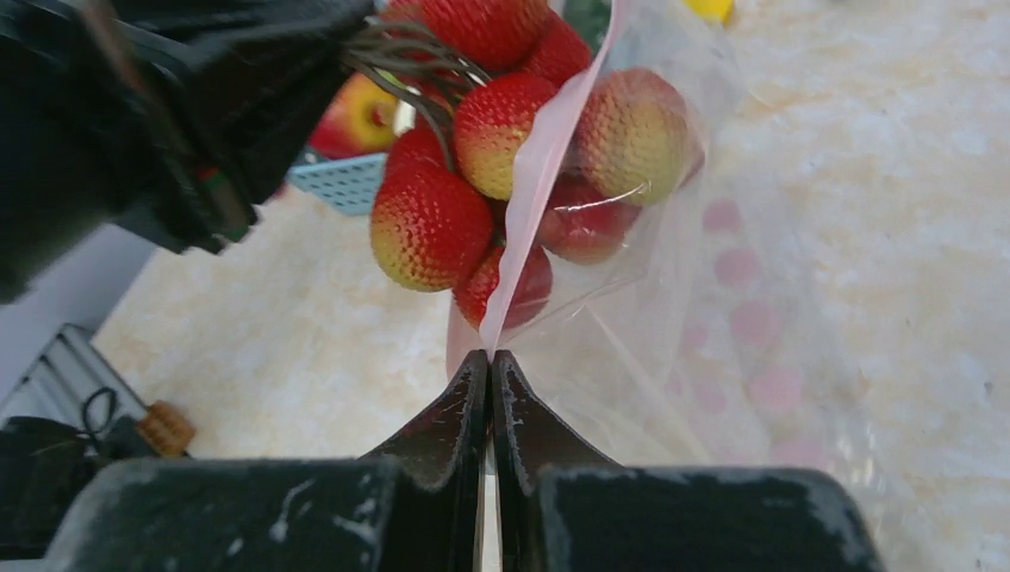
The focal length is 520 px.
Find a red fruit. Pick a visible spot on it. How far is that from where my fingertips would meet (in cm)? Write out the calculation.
Where the fingertips would meet: pixel (491, 361), depth ≈ 14.9 cm
Red fruit: pixel (492, 29), depth ≈ 16.6 cm
Forward = object depth - fingertip depth = 16.6 - 14.9 = 1.7 cm
Right of the fingertips ≈ 0.0 cm
Down from the fingertips ≈ -10.5 cm
Total distance = √(forward² + right² + down²) = √(1.7² + 0.0² + (-10.5)²) = 10.6 cm
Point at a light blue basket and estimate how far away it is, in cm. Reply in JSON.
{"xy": [342, 181], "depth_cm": 42.2}
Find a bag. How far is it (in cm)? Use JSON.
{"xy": [674, 348], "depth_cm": 31.6}
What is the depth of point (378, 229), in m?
0.175
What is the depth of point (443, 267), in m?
0.171
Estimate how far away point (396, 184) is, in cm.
17.5
